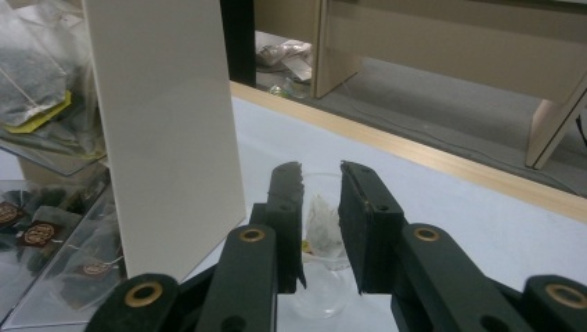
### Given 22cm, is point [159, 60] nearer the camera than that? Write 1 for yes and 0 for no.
1

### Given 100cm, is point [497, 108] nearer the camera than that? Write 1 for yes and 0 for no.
0

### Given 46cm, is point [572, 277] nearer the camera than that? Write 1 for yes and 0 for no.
1

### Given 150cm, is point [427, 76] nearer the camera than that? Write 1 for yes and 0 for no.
0

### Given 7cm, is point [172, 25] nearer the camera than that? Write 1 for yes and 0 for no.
0

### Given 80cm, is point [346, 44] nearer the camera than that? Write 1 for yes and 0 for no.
0

